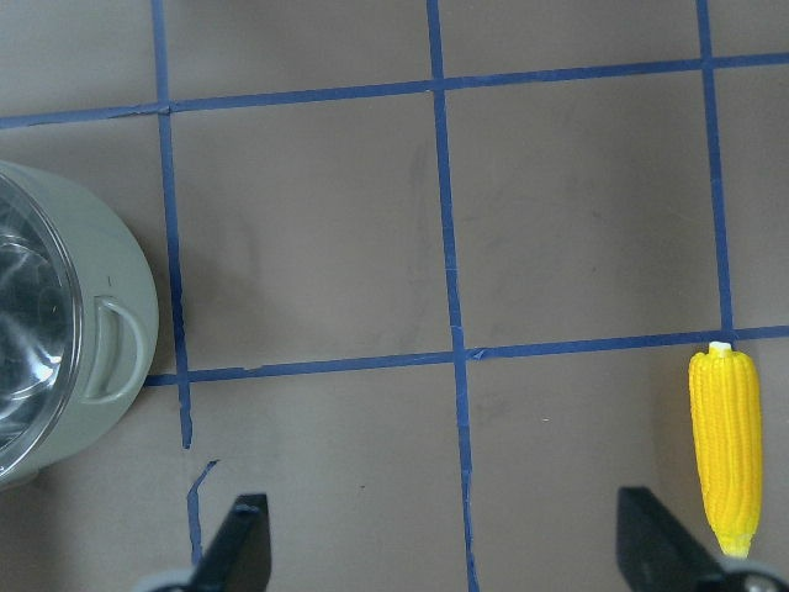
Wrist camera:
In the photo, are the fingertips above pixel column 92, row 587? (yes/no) Yes.
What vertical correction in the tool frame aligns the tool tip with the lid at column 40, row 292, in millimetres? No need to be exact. up 32
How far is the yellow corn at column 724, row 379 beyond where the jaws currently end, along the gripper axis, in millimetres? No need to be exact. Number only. 302
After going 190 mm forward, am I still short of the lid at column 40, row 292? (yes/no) Yes.
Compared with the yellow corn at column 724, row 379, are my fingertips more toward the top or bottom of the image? Bottom.
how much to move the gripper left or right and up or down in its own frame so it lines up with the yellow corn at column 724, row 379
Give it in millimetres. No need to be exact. right 250, then down 39
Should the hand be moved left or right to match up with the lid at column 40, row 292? left
